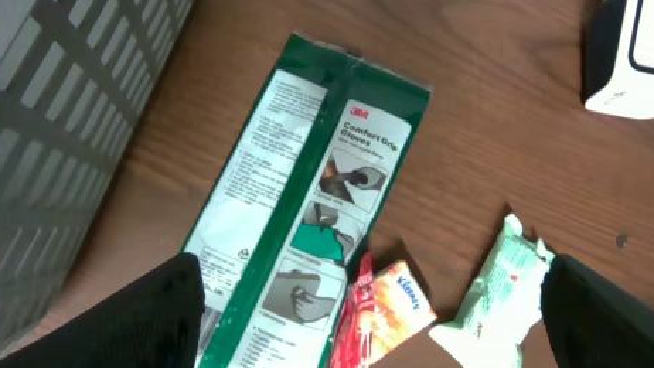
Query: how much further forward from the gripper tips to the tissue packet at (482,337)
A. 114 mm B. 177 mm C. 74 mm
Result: B
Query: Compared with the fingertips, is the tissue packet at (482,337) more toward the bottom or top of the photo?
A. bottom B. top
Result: A
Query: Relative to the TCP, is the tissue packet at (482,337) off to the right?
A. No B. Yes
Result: B
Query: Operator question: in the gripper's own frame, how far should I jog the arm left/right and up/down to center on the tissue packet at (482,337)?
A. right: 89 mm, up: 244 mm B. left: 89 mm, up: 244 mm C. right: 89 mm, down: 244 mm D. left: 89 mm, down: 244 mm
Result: C
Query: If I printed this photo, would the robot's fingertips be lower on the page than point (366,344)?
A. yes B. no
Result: B
